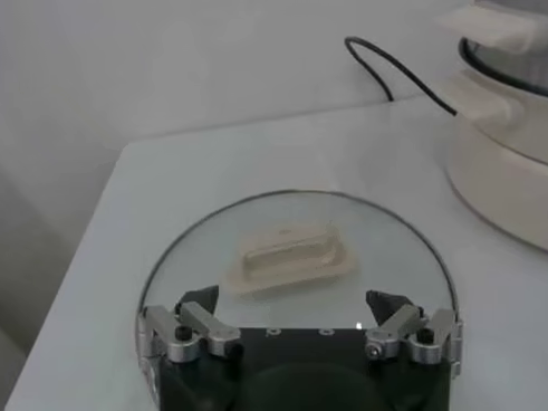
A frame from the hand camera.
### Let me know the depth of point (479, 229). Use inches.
14.5 inches.

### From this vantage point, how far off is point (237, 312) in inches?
12.7 inches.

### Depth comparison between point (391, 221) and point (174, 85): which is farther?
Point (174, 85).

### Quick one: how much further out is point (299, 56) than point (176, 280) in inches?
7.5 inches.

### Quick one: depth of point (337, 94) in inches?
23.1 inches.

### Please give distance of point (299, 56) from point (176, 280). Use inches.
14.8 inches.

